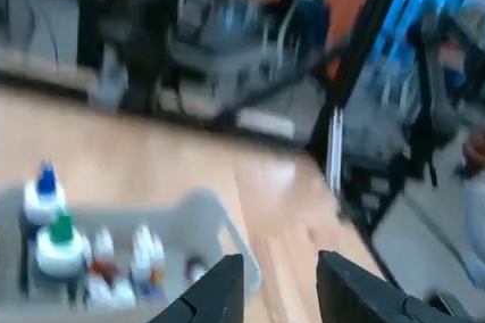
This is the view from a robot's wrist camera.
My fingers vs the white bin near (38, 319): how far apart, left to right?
5.1 in left
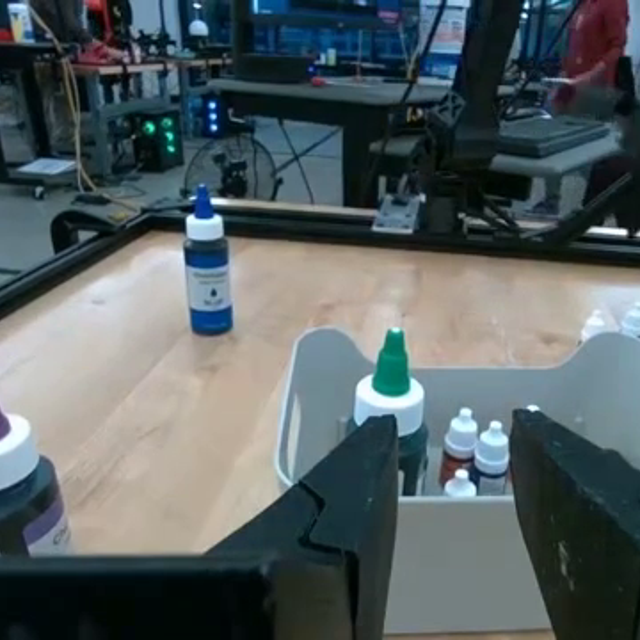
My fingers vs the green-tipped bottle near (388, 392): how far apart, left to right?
0.5 in left
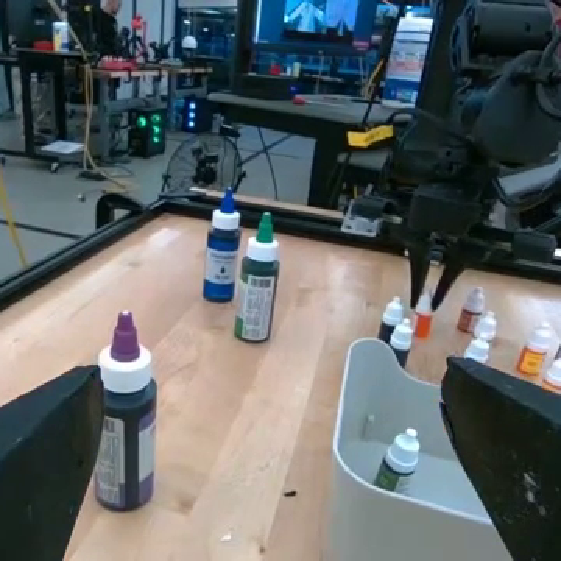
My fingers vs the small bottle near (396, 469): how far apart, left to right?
3.5 in right
